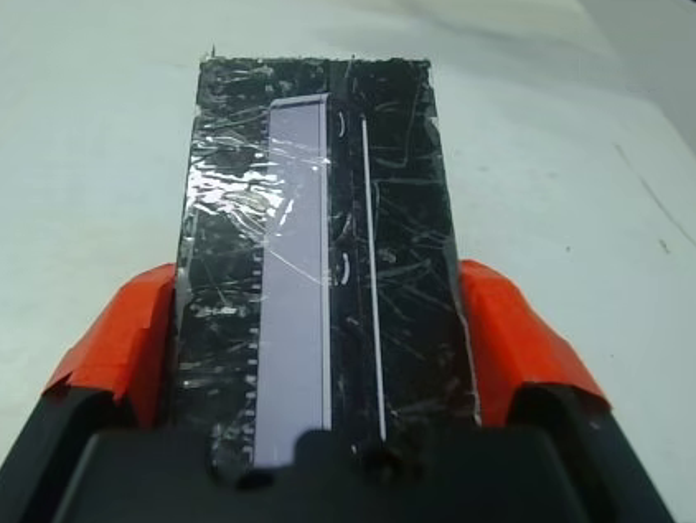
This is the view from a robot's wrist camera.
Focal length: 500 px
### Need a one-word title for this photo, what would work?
Gripping

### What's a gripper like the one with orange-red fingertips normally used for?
Grasping and moving objects

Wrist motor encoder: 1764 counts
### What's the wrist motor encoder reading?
The wrist motor encoder reads 1764 counts.

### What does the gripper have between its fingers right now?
It has a dark rectangular item with a shiny, clear plastic-like surface between its fingers.

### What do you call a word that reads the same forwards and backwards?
A word that reads the same both ways is called a palindrome.

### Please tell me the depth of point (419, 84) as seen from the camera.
It's 14.6 centimetres away.

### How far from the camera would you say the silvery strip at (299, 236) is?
Approximately 11.7 centimetres.

